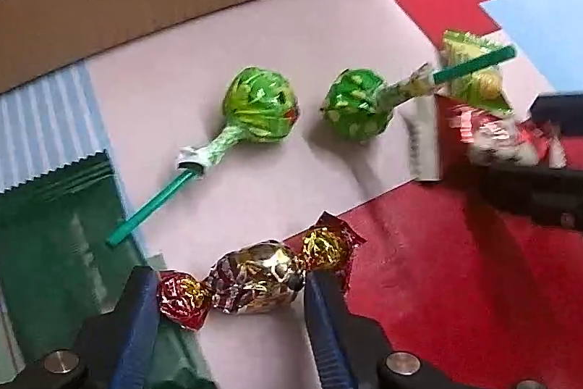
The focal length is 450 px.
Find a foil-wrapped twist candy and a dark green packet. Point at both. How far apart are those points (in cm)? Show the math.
Foil-wrapped twist candy: pixel (258, 277), depth ≈ 12.1 cm
Dark green packet: pixel (45, 229), depth ≈ 13.6 cm
Difference in the image plane ≈ 6.9 cm
Depth difference = 13.6 − 12.1 = 1.5 cm
Total distance = √(difference in the image plane² + depth difference²) = √(6.9² + 1.5²) = 7.1 cm
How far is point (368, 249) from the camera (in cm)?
13.9
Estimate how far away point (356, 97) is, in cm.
14.1
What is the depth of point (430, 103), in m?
0.164
